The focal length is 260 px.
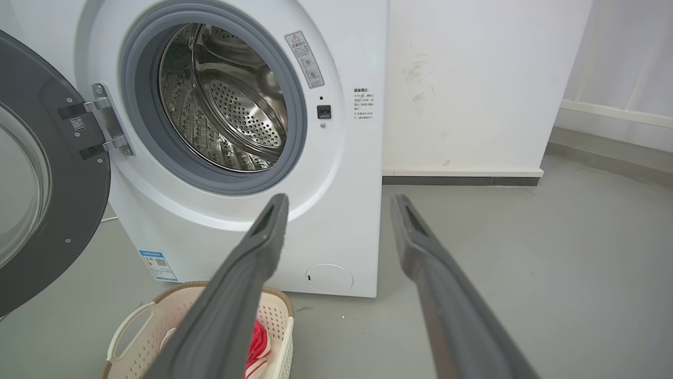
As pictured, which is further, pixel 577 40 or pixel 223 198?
pixel 577 40

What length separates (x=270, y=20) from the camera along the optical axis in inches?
14.86

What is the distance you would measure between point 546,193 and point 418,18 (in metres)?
0.838

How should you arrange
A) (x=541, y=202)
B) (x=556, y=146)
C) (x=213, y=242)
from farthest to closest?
1. (x=556, y=146)
2. (x=541, y=202)
3. (x=213, y=242)

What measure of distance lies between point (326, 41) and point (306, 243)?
392mm

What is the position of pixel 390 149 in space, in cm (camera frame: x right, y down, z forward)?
(23.7, -15.8, 107.9)

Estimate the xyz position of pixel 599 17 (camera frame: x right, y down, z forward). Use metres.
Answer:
(1.182, -0.754, 1.076)

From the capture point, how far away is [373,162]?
1.474 ft

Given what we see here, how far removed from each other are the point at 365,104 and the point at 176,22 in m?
0.321

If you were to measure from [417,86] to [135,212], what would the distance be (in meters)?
0.938

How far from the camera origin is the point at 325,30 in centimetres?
35.7

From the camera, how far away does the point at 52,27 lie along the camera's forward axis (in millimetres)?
402

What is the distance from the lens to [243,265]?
8.0 cm

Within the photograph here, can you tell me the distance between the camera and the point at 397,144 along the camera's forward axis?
106.5cm

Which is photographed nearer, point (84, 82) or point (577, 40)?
point (84, 82)

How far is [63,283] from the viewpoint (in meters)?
0.787

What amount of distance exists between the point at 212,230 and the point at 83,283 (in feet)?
1.891

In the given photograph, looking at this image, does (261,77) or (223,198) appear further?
(261,77)

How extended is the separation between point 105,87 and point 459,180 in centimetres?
116.4

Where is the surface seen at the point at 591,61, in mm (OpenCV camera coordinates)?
(1223, -593, 1167)

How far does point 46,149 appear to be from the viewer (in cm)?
40.4

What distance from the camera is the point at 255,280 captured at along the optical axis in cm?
8.0

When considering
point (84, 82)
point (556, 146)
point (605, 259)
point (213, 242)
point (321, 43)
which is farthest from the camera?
point (556, 146)
